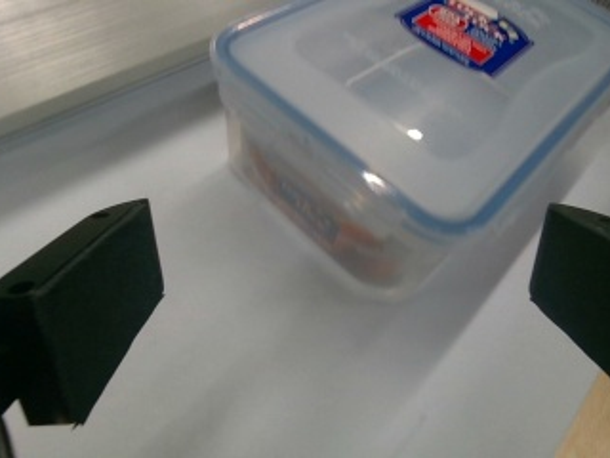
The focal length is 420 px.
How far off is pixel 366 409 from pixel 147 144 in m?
0.16

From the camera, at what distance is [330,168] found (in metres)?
0.14

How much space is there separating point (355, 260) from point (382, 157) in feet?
0.18

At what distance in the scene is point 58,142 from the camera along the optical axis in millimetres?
205

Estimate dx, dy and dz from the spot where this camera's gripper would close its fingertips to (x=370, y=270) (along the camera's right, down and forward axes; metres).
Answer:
(0.014, 0.015, 0.063)

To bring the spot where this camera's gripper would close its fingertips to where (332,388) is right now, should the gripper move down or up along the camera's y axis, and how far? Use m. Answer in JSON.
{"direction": "down", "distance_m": 0.059}

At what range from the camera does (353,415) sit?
0.508 feet

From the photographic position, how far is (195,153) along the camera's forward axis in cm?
21.3

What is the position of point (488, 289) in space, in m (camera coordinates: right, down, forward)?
(0.087, 0.029, 0.193)

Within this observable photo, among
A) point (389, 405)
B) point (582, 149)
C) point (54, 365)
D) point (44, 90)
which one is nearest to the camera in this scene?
point (54, 365)

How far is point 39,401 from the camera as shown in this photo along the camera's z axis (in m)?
0.07

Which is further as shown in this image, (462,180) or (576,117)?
(576,117)

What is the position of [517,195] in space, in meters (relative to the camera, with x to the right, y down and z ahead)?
(0.072, -0.011, 0.138)

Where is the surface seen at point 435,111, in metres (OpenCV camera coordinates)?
(0.048, -0.043, 0.152)

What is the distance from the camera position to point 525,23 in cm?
19.1

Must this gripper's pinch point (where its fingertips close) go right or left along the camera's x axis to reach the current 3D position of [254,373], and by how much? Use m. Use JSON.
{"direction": "left", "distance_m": 0.033}

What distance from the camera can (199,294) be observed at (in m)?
0.17

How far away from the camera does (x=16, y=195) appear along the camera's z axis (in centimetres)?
18.6

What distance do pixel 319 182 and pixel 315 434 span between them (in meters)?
0.09

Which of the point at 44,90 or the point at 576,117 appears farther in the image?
the point at 44,90

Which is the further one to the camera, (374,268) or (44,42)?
(44,42)

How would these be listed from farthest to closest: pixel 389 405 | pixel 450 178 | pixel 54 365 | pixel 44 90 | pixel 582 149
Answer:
pixel 582 149 > pixel 44 90 > pixel 389 405 > pixel 450 178 > pixel 54 365

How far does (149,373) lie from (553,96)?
0.638ft

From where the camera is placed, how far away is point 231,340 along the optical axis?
0.16m

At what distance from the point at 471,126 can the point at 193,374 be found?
0.14 metres

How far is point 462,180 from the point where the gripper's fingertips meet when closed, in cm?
4.9

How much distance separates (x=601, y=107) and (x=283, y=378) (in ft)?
0.59
